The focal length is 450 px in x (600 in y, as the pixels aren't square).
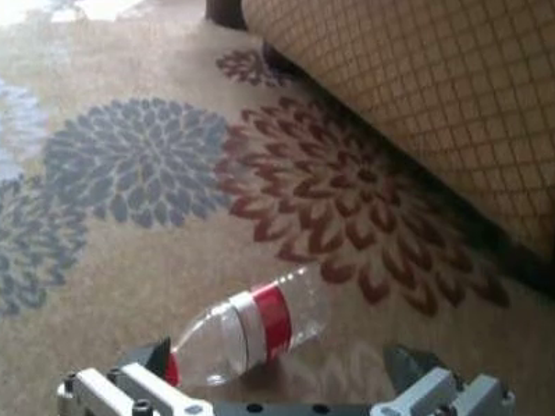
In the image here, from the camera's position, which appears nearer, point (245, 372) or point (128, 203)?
point (245, 372)

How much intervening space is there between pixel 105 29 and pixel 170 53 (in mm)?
217

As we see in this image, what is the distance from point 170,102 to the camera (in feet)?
3.124

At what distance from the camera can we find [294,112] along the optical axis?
1006 mm

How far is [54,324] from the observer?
50.3 centimetres

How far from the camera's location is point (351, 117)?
1.018 m

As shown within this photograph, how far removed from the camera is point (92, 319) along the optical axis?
1.699ft

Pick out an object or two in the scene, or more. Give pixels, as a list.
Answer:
- clear bottle [246, 329]

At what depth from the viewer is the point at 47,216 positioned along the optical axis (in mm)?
635

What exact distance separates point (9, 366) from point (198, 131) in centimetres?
50.0

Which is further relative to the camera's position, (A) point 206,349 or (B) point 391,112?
(B) point 391,112

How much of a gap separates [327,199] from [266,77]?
0.441 metres

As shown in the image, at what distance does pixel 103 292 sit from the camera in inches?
21.59

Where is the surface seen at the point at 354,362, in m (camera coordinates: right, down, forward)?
(0.088, 0.134, 0.533)

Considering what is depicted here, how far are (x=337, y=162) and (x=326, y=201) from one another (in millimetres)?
119

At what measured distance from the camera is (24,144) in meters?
0.760

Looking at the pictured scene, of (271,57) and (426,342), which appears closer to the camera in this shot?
(426,342)

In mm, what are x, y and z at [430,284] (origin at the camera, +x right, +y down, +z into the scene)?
(215, 81, 651)
